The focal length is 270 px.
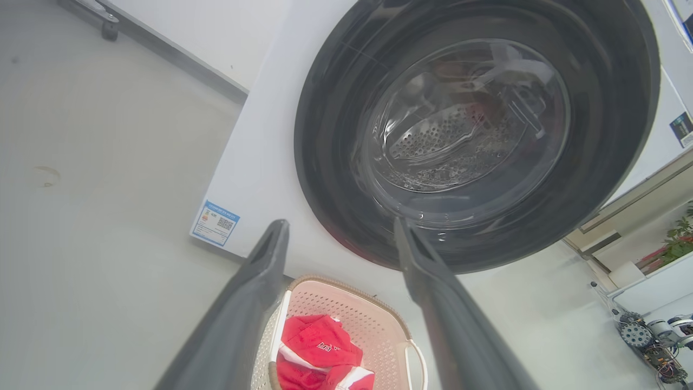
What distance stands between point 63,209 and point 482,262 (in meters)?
0.759

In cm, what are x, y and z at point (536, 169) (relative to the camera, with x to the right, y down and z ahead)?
(28.8, -5.8, 39.2)

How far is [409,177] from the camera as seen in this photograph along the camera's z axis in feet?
1.493

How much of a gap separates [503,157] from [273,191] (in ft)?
1.263

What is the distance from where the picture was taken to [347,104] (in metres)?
0.347

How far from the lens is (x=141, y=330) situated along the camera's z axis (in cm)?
42.2

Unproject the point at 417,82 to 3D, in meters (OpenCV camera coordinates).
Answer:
(0.097, -0.170, 0.356)

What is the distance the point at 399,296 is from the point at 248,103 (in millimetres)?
533

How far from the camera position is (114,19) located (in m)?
0.897

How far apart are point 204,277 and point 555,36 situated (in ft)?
2.229

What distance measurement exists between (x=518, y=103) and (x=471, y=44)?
0.371 feet

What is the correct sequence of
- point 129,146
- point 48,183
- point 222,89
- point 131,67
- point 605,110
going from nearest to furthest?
point 605,110, point 48,183, point 129,146, point 131,67, point 222,89

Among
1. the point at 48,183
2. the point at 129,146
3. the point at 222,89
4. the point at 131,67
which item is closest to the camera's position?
the point at 48,183

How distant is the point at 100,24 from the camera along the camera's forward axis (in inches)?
35.75

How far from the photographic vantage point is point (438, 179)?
452mm

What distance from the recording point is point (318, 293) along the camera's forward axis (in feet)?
1.766

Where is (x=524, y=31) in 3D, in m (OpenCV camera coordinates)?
(0.205, -0.203, 0.291)

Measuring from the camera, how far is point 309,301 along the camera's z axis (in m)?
0.557

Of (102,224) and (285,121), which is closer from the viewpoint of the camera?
(285,121)

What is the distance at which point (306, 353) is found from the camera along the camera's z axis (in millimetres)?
481

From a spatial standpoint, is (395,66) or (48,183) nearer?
(395,66)

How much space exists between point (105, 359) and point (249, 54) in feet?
3.246

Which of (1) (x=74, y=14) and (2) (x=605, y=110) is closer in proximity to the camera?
(2) (x=605, y=110)
